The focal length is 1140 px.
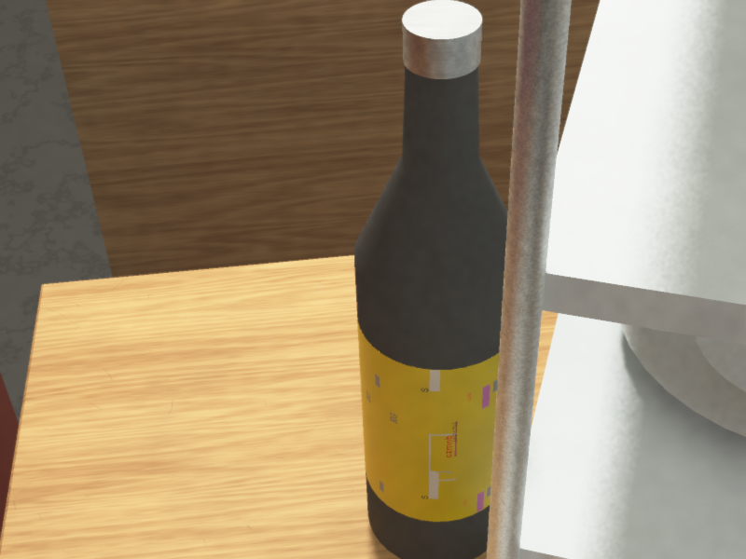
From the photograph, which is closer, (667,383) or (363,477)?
(667,383)

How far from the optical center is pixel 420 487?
1.836 feet

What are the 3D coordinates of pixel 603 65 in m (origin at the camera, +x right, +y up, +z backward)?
(0.085, 0.079, -0.422)

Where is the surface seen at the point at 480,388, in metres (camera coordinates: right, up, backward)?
(0.049, -0.050, -0.517)

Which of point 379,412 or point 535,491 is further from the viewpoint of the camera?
point 379,412

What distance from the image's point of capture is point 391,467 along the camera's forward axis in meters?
0.561

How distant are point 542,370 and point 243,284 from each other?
210 millimetres

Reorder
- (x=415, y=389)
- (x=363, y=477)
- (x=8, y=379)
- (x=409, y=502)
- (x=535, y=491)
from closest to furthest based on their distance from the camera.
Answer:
(x=535, y=491) < (x=415, y=389) < (x=409, y=502) < (x=363, y=477) < (x=8, y=379)

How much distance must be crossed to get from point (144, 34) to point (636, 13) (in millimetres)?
606

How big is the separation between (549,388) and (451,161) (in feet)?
0.356

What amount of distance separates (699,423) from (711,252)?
15.0cm

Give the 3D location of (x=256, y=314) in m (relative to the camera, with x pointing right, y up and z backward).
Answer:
(-0.076, -0.023, -0.752)

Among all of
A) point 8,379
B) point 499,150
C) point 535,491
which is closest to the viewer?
point 535,491

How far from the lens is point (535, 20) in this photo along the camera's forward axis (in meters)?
0.278

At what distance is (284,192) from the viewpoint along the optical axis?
1.094 meters

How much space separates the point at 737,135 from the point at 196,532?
1.224 feet

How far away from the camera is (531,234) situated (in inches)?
12.67

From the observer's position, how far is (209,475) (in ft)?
2.142

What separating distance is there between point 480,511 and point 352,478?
0.311 ft

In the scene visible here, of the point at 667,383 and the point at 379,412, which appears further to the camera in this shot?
the point at 379,412

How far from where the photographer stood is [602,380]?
1.612 feet

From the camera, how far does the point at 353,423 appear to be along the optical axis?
2.228 ft

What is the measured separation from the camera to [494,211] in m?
0.478
